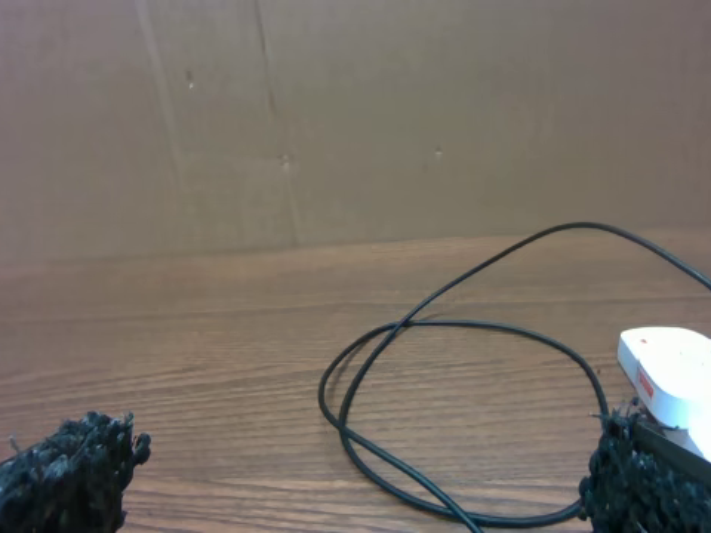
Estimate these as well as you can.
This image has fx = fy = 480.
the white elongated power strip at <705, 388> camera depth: 26.5 cm
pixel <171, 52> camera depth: 56.8 cm
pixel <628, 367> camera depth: 34.9 cm
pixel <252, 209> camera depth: 64.1 cm
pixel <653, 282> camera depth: 46.8 cm
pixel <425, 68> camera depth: 54.2 cm
